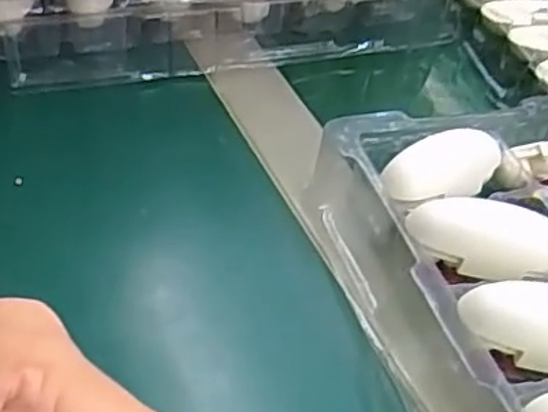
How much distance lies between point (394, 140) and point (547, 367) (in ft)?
0.388

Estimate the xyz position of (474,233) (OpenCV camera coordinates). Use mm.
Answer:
(76, 10, 297)

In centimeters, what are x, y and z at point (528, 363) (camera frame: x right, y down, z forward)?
(8.9, 5.5, 27.3)

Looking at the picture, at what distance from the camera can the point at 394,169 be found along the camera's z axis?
32.0 cm

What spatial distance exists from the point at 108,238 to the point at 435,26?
0.757ft

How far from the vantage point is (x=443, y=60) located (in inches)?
18.22

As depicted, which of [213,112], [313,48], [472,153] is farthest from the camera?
[313,48]

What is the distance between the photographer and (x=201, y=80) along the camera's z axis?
15.83 inches

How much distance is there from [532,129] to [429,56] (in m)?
0.110

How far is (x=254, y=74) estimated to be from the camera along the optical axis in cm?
41.9

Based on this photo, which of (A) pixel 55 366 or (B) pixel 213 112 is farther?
(B) pixel 213 112

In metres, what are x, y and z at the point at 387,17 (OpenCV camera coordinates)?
(0.068, -0.113, 0.464)

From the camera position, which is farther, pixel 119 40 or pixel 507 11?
pixel 507 11

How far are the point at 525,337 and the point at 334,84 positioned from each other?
0.225 m

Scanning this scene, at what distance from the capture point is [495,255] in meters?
0.298

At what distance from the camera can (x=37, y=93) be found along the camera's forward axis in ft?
1.257

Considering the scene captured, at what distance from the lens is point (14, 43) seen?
389 mm

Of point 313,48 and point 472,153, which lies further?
point 313,48

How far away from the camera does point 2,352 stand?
0.521 feet

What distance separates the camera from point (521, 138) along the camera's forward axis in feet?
1.211

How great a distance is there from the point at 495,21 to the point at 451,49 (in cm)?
2.9

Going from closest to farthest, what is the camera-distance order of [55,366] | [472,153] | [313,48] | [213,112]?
1. [55,366]
2. [472,153]
3. [213,112]
4. [313,48]

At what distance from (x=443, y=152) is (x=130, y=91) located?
6.41 inches
